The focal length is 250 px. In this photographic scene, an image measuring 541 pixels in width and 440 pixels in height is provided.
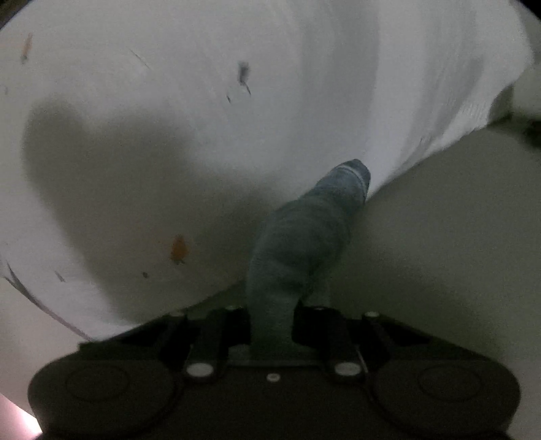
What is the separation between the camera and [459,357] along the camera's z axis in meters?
0.050

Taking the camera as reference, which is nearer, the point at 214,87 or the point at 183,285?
the point at 214,87

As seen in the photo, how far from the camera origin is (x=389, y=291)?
28.6cm

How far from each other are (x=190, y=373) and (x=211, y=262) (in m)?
0.432

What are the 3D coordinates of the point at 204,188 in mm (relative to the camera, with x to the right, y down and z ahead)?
(-106, -68, 365)

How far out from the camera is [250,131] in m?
0.309

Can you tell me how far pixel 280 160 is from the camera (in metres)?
0.338

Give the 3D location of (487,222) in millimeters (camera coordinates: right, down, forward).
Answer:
(273, -14, 238)

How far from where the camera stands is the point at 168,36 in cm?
22.4

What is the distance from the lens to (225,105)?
28.7 centimetres

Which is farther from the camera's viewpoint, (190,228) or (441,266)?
(190,228)

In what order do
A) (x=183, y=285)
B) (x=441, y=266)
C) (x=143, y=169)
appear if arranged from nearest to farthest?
1. (x=441, y=266)
2. (x=143, y=169)
3. (x=183, y=285)

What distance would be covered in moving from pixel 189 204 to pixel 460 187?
42.6 centimetres

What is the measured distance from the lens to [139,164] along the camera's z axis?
0.340 m

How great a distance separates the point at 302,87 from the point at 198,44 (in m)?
0.143

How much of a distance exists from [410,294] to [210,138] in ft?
1.068

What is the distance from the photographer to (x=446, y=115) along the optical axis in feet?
0.971

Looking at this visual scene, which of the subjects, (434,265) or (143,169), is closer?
(434,265)

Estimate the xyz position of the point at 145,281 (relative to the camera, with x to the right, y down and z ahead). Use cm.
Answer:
(-29.4, 10.8, 51.1)

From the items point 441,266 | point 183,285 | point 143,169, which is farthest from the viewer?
point 183,285

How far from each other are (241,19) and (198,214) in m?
0.299

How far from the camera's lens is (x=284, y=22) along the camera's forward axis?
0.217 metres

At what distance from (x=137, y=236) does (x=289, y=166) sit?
317mm
